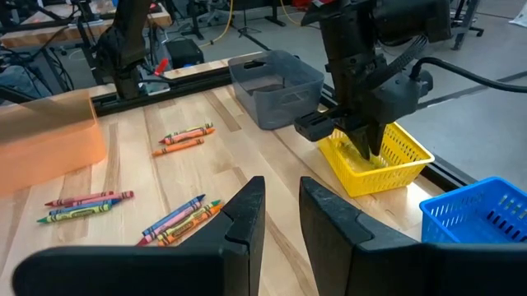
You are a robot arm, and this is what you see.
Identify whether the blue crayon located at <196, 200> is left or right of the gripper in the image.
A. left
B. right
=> A
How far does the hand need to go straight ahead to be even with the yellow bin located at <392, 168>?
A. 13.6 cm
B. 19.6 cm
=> B
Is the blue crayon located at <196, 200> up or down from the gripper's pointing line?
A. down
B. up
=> A
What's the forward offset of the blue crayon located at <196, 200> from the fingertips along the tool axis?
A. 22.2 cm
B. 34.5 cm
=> A
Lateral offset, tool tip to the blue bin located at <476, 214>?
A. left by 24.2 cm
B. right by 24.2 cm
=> B
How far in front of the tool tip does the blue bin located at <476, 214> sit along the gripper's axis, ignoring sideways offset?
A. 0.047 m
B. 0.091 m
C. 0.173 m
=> C
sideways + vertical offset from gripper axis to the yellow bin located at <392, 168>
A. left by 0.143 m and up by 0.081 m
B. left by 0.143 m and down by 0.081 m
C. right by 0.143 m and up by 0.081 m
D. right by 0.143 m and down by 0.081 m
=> D
